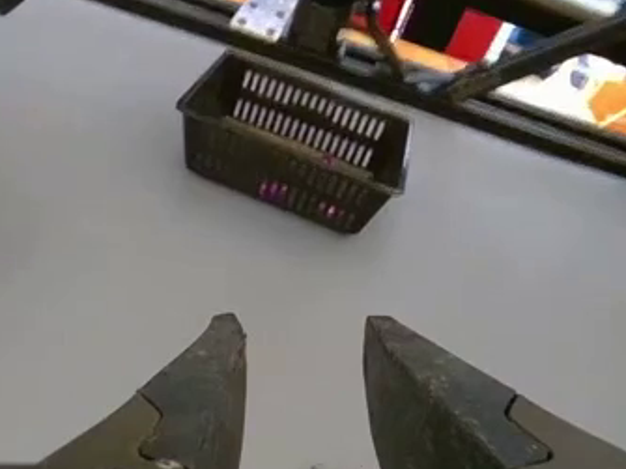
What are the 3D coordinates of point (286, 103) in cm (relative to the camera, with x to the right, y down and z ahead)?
(-2.2, -10.1, 47.2)

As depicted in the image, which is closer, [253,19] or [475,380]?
[475,380]

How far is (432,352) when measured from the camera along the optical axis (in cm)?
9.0

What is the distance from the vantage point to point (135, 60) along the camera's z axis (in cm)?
50.7

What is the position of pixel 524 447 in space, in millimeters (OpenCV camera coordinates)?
(21, 21, 64)

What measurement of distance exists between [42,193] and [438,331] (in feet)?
0.840

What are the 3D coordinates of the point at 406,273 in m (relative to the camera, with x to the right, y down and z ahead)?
(0.060, 0.026, 0.412)

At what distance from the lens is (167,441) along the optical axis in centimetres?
6.0

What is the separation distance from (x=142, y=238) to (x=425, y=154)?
28.4 centimetres

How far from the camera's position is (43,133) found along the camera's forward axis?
39.4 cm

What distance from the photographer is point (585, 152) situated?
62.6 centimetres

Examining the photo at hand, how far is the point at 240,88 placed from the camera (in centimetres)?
47.0

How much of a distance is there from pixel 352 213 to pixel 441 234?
8.9 centimetres

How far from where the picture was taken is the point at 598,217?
556mm

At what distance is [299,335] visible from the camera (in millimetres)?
339

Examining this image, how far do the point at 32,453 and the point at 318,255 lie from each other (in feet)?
0.696

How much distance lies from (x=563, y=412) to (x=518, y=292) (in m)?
0.094

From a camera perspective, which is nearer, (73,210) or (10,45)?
(73,210)

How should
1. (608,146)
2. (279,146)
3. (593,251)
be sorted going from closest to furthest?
(279,146), (593,251), (608,146)

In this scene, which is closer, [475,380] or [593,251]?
[475,380]

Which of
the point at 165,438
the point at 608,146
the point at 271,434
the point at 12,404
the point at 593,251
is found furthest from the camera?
the point at 608,146

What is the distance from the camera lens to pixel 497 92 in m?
0.670

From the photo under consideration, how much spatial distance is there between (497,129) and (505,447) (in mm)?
587
